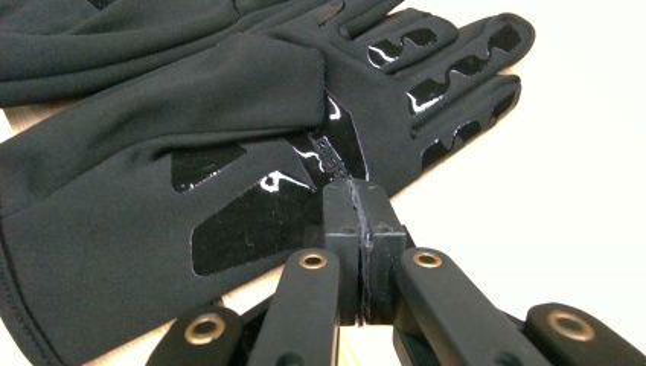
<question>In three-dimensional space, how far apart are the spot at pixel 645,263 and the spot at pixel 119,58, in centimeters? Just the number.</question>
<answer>23.4</answer>
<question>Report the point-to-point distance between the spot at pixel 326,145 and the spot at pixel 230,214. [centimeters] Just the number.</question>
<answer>4.6</answer>
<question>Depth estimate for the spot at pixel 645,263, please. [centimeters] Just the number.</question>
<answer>12.8</answer>
